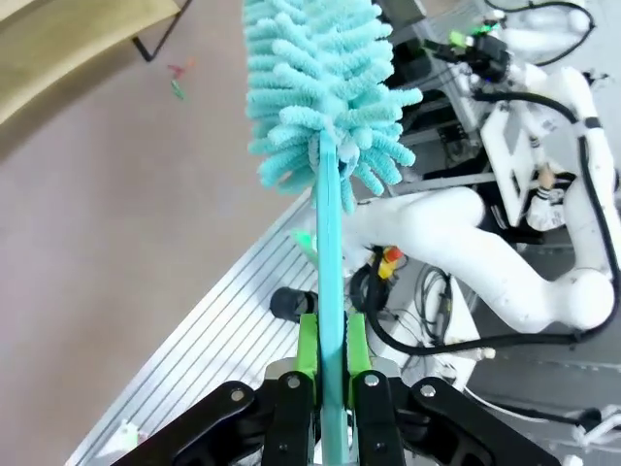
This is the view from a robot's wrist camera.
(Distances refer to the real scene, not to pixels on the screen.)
The Euclidean distance from pixel (208,41) to pixel (547,362) measures 277.4 cm.
From the lens, pixel (447,260) is about 60.0 cm away.
The 3D distance between pixel (215,169) and pixel (454,228) comes to 43.9 cm.
A string stretched from pixel (447,260) to pixel (206,16) would measure 65.3 cm.
Along the camera's viewing axis, pixel (215,169) is 59.7 cm out.
The scene depth at pixel (547,362) is 207.9 cm.
The distance from the camera to pixel (206,16) comes out to 56.8 cm.
